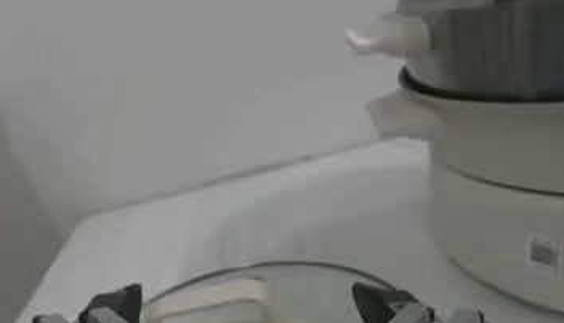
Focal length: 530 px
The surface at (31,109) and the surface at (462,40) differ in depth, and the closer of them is the surface at (462,40).
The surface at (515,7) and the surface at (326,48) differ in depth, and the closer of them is the surface at (515,7).
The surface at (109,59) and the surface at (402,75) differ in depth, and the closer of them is the surface at (402,75).
